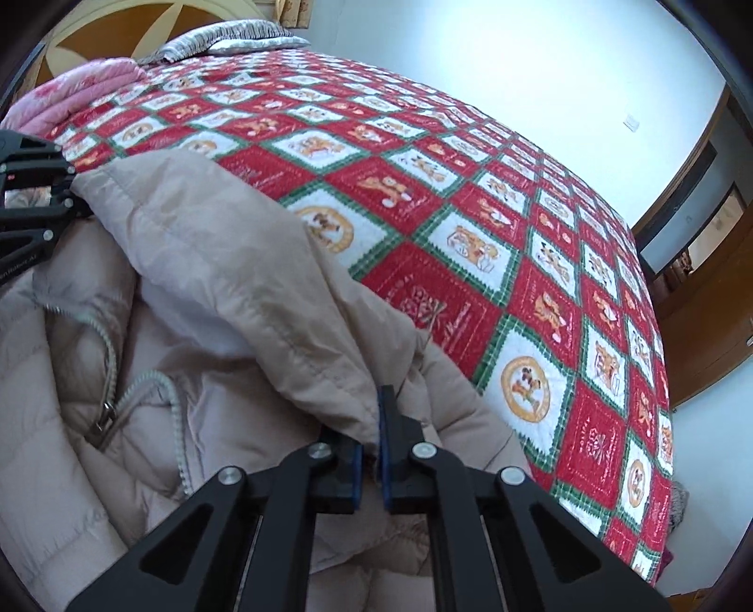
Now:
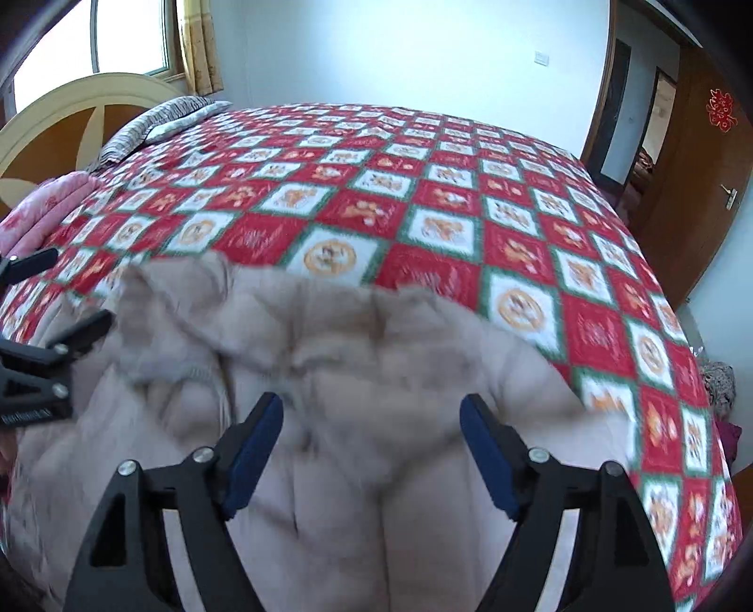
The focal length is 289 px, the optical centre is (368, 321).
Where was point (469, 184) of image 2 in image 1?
[520, 209]
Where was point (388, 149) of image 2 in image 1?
[446, 138]
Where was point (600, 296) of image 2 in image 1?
[614, 397]
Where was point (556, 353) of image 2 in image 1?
[544, 455]
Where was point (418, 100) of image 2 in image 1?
[494, 111]
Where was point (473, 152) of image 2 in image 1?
[534, 178]
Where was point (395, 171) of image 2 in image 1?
[444, 162]
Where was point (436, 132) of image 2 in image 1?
[502, 144]
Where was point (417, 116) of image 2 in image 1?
[488, 121]
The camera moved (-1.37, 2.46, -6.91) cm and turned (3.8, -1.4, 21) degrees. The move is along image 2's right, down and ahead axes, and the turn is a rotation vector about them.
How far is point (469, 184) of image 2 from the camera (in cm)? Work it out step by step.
Same point in image 1: (520, 209)
Lens distortion: too large to triangulate
Depth by eye ~ 41.8 cm
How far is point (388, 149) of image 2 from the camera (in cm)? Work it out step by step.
Same point in image 1: (446, 138)
Lens distortion: too large to triangulate
Depth by eye ~ 50.3 cm
